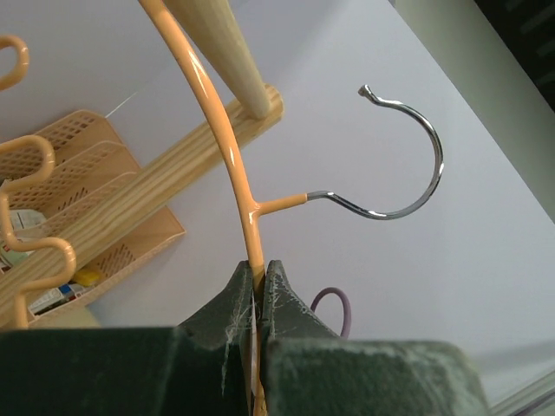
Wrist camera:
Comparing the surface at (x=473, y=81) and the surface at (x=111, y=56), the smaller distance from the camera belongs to the surface at (x=111, y=56).
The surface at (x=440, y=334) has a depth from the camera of 706 millimeters.
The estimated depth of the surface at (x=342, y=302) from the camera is 719 millimeters.
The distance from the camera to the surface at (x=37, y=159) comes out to 717 millimeters.
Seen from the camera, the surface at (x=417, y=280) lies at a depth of 708 millimeters.
